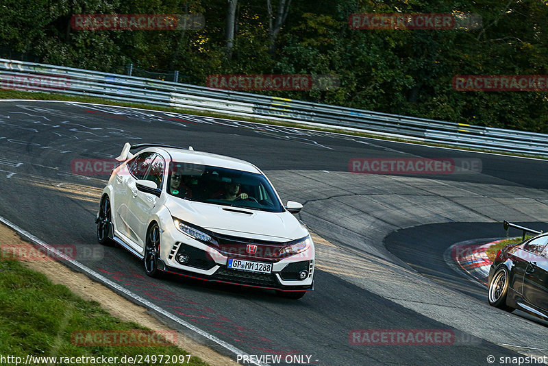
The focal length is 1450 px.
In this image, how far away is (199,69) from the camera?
2933 inches

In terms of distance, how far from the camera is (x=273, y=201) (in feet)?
63.8

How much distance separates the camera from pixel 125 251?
20.5 meters

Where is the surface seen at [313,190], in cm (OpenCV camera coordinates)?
(111, 22, 4066)

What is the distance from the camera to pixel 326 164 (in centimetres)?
4866

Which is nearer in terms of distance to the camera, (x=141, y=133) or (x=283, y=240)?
(x=283, y=240)

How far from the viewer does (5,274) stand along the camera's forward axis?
14969mm

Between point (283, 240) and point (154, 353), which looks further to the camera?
point (283, 240)

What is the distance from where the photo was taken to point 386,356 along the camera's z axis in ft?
47.4

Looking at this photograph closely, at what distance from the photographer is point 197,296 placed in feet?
54.5

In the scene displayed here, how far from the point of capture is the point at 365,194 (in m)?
43.4

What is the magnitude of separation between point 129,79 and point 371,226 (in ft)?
82.7

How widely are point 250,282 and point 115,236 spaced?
3.73m

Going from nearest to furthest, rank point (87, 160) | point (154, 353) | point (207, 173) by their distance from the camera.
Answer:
1. point (154, 353)
2. point (207, 173)
3. point (87, 160)

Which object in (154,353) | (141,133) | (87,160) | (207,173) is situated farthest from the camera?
(141,133)

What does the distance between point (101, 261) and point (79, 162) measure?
53.8ft

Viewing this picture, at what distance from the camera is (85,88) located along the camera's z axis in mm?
59094

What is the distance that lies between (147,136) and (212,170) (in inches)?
1050

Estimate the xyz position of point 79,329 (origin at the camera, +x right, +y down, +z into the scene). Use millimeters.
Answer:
(-1672, 1259, 12453)

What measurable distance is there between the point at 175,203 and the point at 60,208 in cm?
686

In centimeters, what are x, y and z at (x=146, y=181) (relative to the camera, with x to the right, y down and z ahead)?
(-163, -1, 1858)

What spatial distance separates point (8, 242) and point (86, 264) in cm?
114

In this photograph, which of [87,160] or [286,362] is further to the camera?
[87,160]
